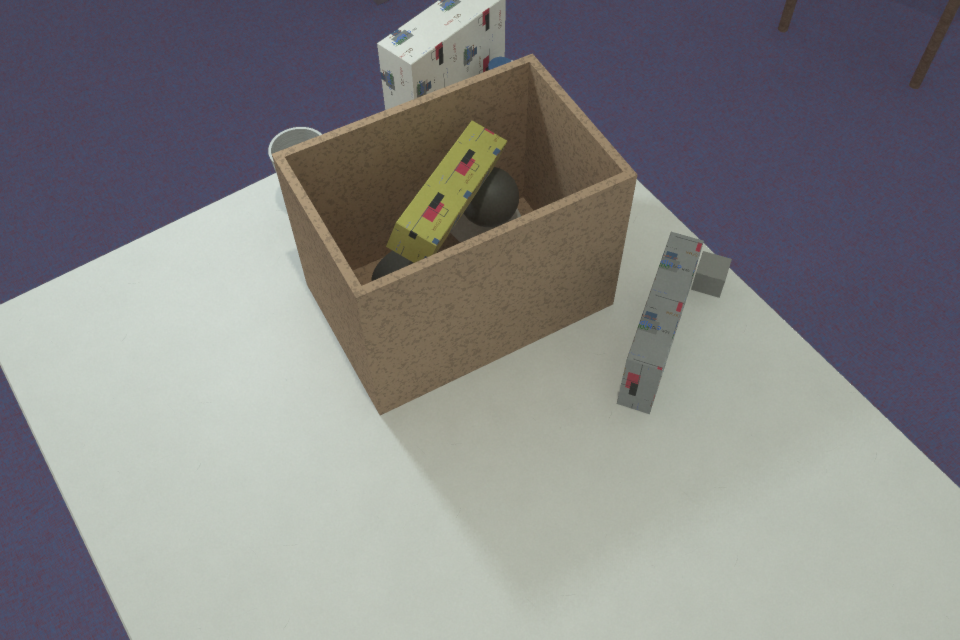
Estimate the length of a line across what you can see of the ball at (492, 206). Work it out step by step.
Actual size: about 6.1 cm
Edges: (480, 225), (512, 178)
Apparent size = sqrt((512 - 480)^2 + (225 - 178)^2) = 57 px
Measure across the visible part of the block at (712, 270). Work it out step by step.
Actual size: about 4.6 cm
Edges: (705, 293), (717, 255)
Apparent size = sqrt((717 - 705)^2 + (293 - 255)^2) = 40 px
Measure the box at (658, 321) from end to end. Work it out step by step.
Actual size: about 19.8 cm
Edges: (631, 408), (686, 236)
Apparent size = sqrt((686 - 631)^2 + (408 - 236)^2) = 181 px
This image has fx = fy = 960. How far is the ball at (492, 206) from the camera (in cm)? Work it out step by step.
Depth = focal length * actual size / apparent size = 960 * 6.1 / 57 = 102.7 cm
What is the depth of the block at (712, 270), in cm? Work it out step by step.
Depth = focal length * actual size / apparent size = 960 * 4.6 / 40 = 110.4 cm
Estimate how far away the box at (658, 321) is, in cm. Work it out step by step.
Depth = focal length * actual size / apparent size = 960 * 19.8 / 181 = 105.0 cm
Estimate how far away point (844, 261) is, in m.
2.19
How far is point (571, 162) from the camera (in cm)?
102.9
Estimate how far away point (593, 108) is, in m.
2.48
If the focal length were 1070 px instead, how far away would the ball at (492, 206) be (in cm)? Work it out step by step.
Depth = focal length * actual size / apparent size = 1070 * 6.1 / 57 = 114.5 cm
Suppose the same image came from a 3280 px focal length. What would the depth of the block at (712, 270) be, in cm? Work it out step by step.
Depth = focal length * actual size / apparent size = 3280 * 4.6 / 40 = 377.2 cm
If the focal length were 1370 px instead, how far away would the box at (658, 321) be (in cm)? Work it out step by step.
Depth = focal length * actual size / apparent size = 1370 * 19.8 / 181 = 149.9 cm
